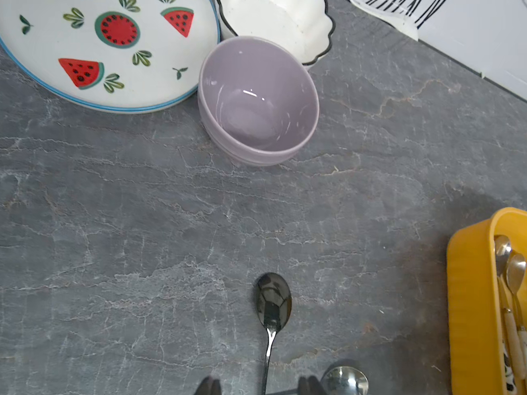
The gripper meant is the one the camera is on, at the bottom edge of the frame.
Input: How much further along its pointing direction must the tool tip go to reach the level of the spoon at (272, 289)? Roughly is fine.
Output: 16 centimeters
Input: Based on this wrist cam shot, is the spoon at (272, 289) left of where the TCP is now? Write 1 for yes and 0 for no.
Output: 0
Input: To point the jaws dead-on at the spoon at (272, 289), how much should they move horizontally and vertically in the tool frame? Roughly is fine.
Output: right 1 centimeter / down 8 centimeters
